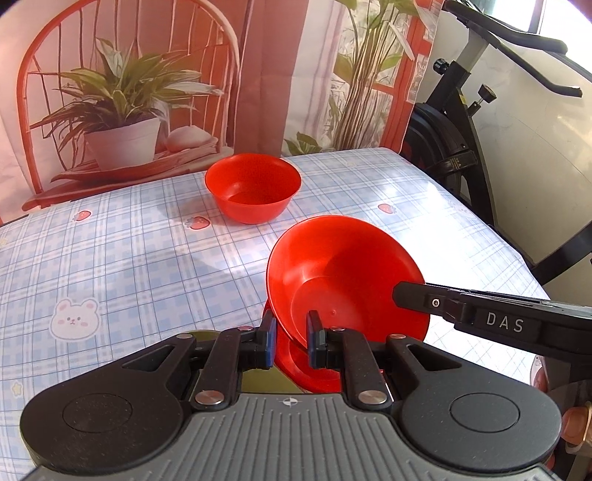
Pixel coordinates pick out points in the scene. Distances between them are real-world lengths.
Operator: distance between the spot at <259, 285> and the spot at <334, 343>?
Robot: 18.6 centimeters
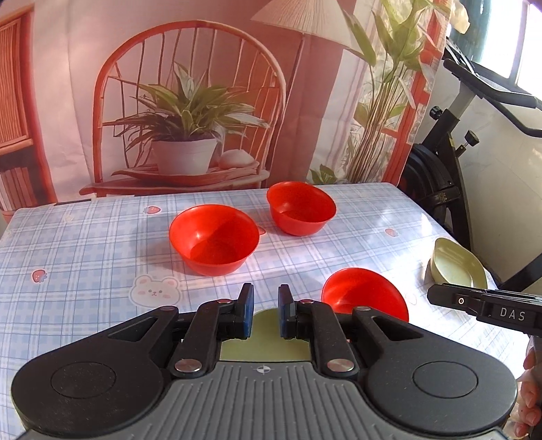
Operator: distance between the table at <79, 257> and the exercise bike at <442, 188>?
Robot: 101.9 centimeters
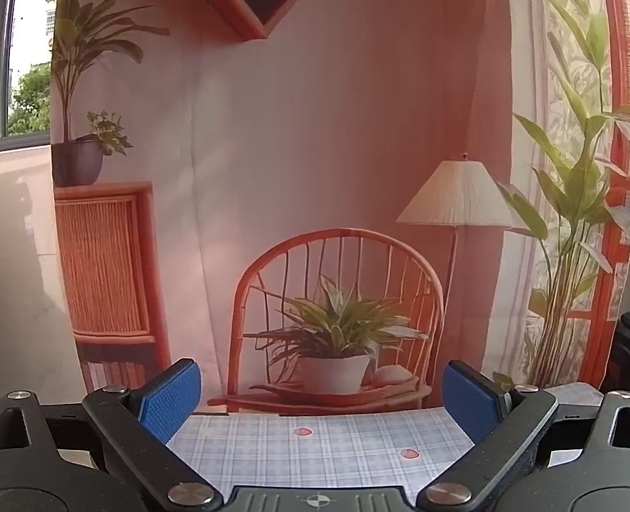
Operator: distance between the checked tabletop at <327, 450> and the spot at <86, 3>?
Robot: 88.8 centimeters
